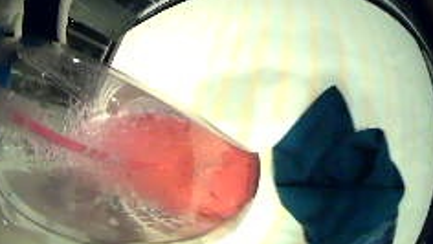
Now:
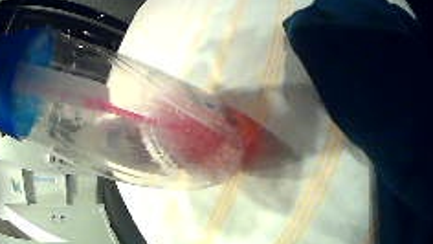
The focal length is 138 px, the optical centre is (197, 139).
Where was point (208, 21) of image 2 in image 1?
[223, 111]
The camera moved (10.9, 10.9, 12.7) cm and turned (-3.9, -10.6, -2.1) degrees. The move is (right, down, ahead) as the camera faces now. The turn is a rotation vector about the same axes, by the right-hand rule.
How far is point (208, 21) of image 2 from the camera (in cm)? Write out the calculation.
Same point in image 1: (223, 111)
Lens distortion: too large to triangulate
Estimated depth ≈ 18.3 cm
